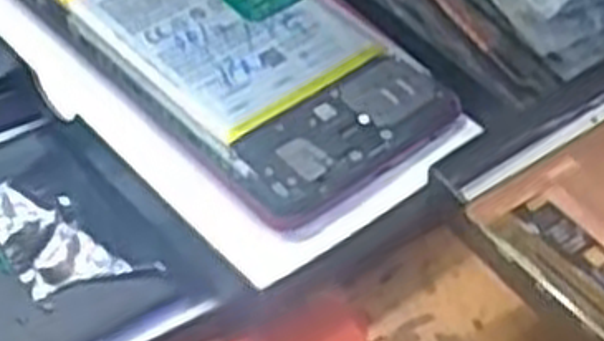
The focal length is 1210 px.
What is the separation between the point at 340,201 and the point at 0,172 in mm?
100

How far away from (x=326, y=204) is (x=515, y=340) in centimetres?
6.5

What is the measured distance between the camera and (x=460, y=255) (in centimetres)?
35.6

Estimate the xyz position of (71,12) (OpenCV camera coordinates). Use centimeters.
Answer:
(-6.9, -4.8, 36.3)

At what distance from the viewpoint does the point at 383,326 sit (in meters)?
0.338

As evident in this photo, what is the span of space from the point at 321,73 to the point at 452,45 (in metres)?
0.045

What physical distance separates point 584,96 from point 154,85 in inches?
4.69

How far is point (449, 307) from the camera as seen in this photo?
1.130 feet

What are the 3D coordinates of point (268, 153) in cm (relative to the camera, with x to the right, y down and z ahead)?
(-0.9, -0.5, 33.6)

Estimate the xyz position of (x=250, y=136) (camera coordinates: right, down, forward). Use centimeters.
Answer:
(-1.4, -0.9, 33.9)

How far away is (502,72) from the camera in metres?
0.362

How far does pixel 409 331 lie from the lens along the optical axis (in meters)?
0.338

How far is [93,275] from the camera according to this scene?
0.332 metres

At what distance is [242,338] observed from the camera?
32.4cm

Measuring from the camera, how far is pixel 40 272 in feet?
1.081

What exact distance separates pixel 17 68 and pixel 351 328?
12.9cm

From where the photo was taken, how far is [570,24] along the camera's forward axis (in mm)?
330
